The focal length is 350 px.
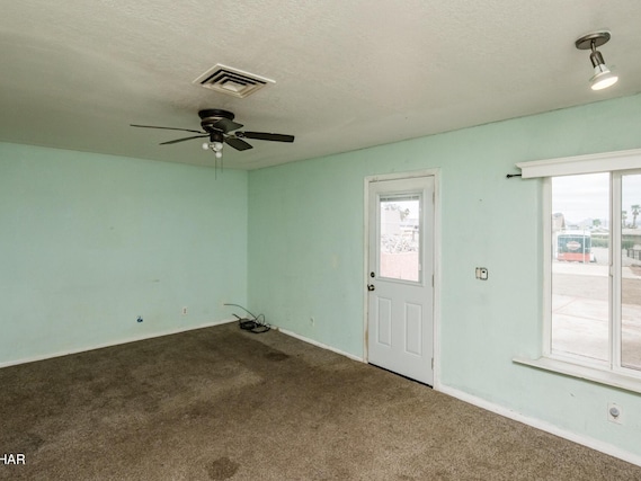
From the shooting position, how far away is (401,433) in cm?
271

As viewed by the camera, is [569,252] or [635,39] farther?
[569,252]

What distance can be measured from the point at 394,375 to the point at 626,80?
10.1 ft

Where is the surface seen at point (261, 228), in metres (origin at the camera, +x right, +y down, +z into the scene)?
(-0.96, -0.20, 5.65)

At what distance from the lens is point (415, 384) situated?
11.6ft

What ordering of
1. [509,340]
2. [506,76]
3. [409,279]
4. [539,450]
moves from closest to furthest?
1. [506,76]
2. [539,450]
3. [509,340]
4. [409,279]

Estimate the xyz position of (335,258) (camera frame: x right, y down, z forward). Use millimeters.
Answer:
(182, 231, 4489)

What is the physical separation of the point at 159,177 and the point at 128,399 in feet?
9.93

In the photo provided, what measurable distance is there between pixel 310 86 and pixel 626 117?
218cm

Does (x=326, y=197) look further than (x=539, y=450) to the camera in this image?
Yes

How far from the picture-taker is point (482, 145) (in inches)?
124

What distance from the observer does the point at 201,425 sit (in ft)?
9.01

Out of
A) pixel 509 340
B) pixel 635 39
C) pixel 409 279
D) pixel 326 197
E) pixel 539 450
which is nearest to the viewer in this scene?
pixel 635 39

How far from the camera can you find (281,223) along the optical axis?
5.28 meters

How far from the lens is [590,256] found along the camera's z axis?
276cm

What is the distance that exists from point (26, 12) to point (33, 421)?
9.73 ft

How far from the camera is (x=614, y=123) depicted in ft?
8.30

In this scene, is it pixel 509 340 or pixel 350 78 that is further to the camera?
pixel 509 340

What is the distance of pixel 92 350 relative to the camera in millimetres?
4334

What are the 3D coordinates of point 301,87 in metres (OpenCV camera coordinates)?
(-0.13, -1.01, 2.29)

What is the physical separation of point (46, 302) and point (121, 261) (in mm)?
934

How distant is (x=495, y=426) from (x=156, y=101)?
3.62m

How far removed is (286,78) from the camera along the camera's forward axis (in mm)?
2141
